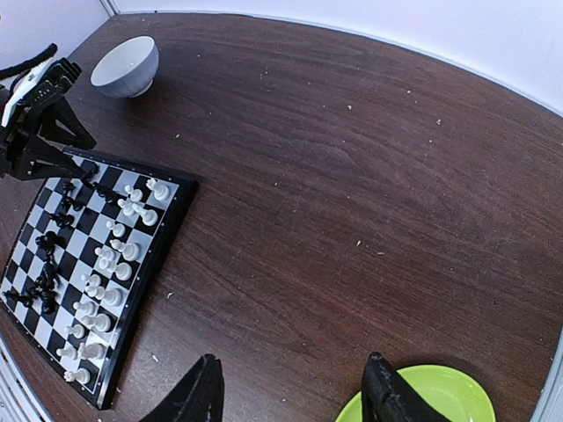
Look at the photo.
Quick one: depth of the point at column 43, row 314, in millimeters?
273 mm
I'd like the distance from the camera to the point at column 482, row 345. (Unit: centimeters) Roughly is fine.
22 cm
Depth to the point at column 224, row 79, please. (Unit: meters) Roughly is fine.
0.41 m
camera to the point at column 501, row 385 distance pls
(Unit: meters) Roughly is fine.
0.19 m
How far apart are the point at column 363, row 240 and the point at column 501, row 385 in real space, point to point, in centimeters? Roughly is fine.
20 cm
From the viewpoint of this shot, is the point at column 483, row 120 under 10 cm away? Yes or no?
No
